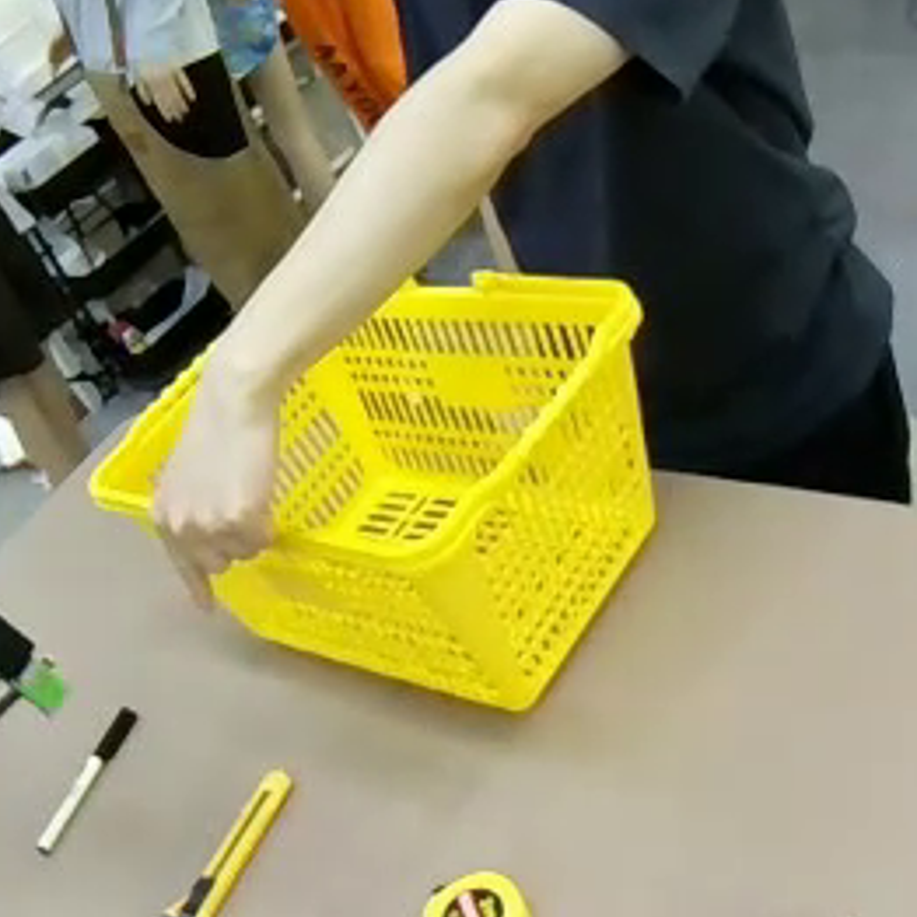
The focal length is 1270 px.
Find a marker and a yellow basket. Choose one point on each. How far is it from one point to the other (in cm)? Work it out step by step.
Marker: at (124, 722), depth ≈ 98.2 cm
Yellow basket: at (505, 540), depth ≈ 74.1 cm
Gap in the image plane ≈ 32.5 cm
Depth gap = 98.2 - 74.1 = 24.1 cm
Straight-line distance = sqrt(gap in the image plane^2 + depth gap^2) = sqrt(32.5^2 + 24.1^2) = 40.5 cm
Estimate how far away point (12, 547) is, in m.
1.28
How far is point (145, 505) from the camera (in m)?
0.84
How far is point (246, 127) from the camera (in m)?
2.25
